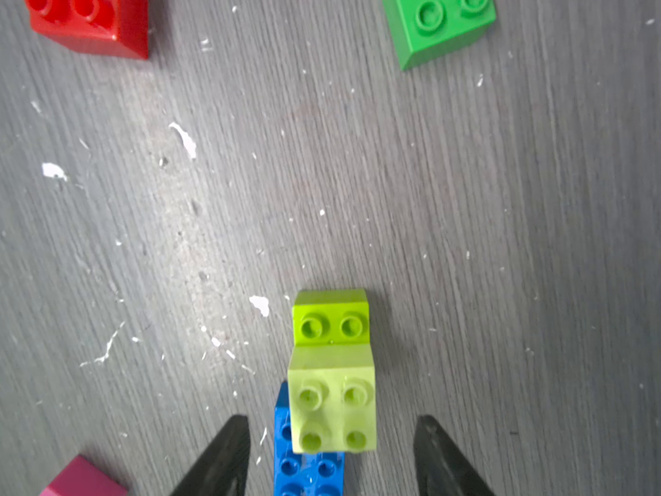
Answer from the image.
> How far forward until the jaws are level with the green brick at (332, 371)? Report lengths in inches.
0.8 inches
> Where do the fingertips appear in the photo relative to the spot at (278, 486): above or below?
above
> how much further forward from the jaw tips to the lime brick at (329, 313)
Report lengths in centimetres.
4.2 centimetres
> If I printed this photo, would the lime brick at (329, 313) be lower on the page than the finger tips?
no
